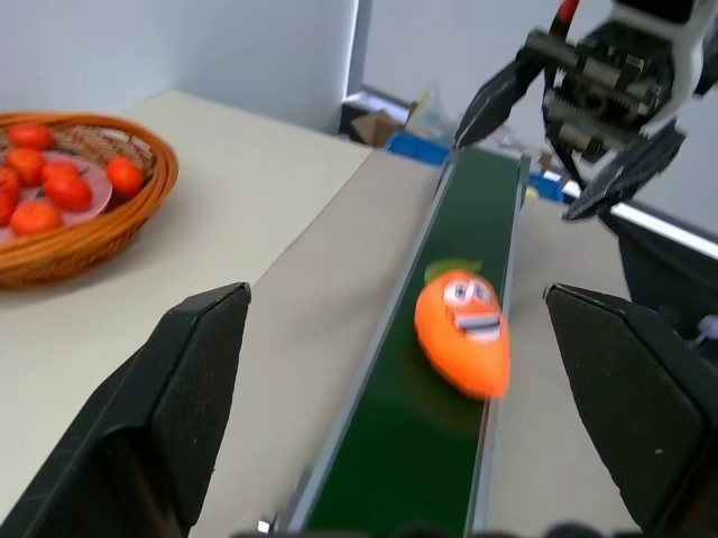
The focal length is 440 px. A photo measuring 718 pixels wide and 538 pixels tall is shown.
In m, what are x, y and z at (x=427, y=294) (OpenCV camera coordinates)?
(0.047, 0.016, 0.298)

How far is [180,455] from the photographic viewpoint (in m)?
0.064

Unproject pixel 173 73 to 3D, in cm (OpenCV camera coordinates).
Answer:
(-29.8, -31.9, 70.7)

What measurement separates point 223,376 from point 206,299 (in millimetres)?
15

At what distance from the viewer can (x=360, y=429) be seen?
9.80 inches

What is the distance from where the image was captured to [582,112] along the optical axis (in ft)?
0.739

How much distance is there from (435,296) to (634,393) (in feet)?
0.719

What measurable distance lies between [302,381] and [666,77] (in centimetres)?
28.7

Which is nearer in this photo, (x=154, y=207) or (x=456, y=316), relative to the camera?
(x=456, y=316)

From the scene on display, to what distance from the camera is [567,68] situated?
0.709 ft

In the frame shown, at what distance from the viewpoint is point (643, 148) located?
20.6 cm

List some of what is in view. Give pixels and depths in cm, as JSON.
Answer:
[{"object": "toy", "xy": [462, 337], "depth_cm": 27.2}]

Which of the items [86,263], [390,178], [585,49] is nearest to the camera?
[585,49]

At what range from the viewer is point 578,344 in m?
0.090

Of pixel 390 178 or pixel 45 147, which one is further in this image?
pixel 390 178

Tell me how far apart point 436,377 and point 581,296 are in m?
0.205

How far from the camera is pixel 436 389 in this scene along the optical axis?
0.912ft

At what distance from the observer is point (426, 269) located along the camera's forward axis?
1.211 ft
